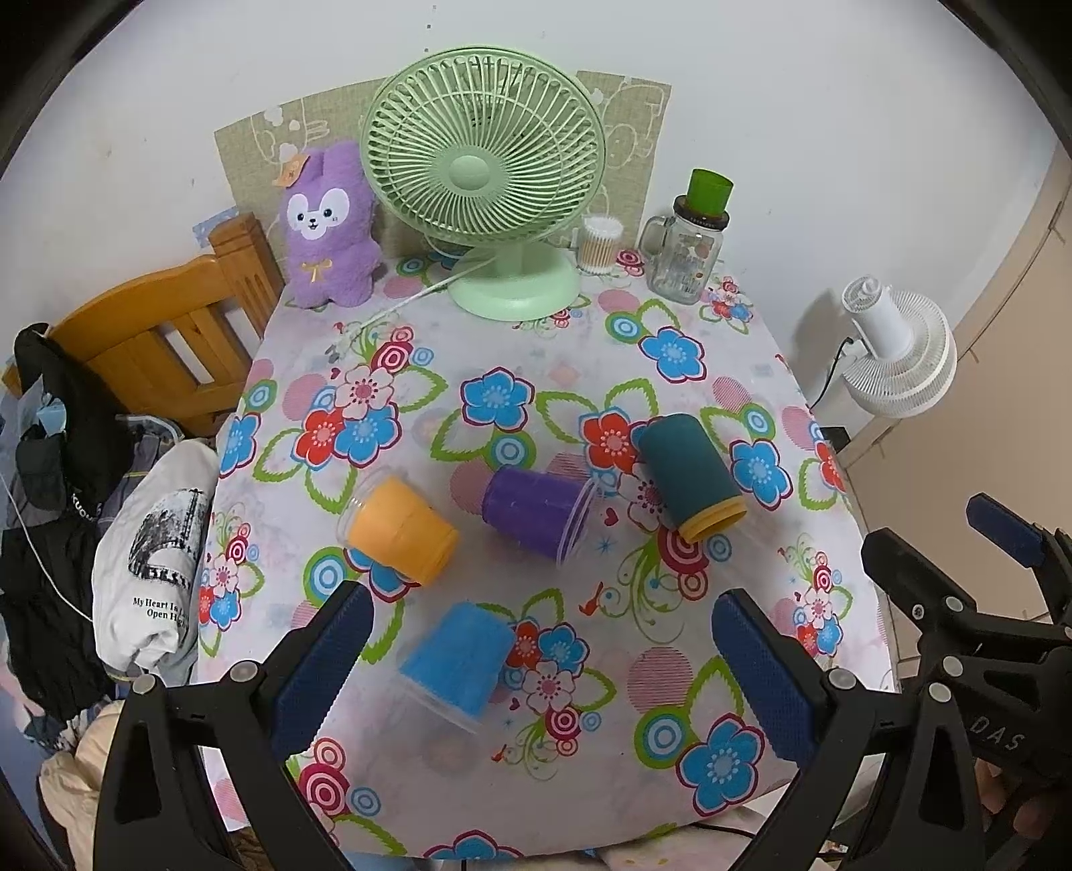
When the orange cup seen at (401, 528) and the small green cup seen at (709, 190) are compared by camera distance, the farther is the small green cup.
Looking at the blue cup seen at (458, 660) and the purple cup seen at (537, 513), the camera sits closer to the blue cup.
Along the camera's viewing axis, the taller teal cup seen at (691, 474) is 13.1 inches out.
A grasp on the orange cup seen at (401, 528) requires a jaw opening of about 3.1 inches.
